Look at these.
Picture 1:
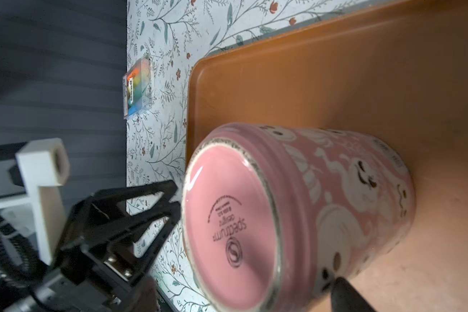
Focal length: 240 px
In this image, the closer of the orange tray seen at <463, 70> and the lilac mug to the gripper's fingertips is the lilac mug.
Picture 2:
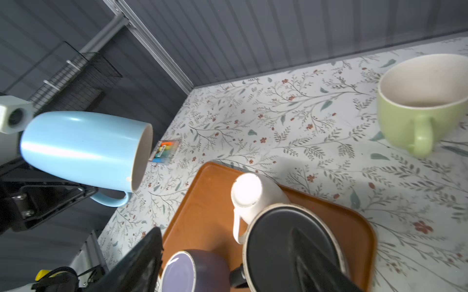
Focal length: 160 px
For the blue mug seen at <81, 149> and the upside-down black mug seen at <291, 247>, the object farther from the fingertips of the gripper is the blue mug.
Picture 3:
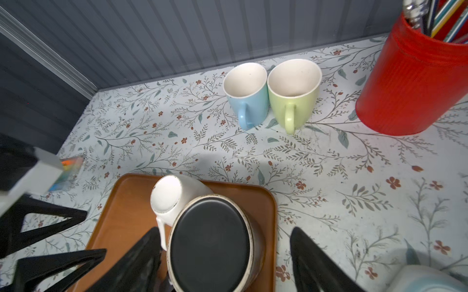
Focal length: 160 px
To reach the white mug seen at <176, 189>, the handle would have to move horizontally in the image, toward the left.
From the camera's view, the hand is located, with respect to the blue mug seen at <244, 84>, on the left.
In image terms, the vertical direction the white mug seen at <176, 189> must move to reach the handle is up.
